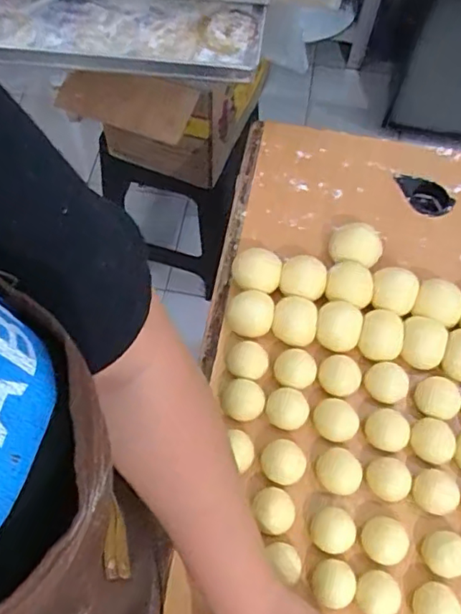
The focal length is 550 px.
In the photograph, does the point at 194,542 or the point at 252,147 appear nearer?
the point at 194,542

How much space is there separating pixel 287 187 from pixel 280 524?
407 mm

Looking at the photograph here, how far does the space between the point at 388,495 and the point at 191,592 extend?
0.21 m

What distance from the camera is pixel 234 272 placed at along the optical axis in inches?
25.31

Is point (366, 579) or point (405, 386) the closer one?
point (366, 579)

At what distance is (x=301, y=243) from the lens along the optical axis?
0.68 m

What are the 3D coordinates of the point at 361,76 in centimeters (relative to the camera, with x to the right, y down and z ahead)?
(42.7, -75.8, 183.8)

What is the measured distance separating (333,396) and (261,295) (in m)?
0.13

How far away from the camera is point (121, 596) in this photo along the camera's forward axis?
1.081ft

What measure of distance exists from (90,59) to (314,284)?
38.0 centimetres

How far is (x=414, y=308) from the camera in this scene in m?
0.63

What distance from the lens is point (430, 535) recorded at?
0.55 meters

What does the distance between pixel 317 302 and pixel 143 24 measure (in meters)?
0.41

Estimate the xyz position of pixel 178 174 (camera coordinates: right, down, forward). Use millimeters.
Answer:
(-99, -246, 1022)

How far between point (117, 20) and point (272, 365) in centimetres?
46.2

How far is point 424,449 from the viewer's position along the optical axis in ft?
1.89

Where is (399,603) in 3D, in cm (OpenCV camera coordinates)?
(15.2, 26.8, 51.6)

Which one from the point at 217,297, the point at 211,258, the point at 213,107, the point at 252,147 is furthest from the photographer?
the point at 211,258

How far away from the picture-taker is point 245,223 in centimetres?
70.3

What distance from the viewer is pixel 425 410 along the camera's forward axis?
0.59m

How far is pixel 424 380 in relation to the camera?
0.60 m

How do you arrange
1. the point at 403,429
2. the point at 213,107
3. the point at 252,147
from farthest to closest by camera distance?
the point at 213,107
the point at 252,147
the point at 403,429

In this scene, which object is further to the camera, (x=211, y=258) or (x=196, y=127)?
(x=211, y=258)
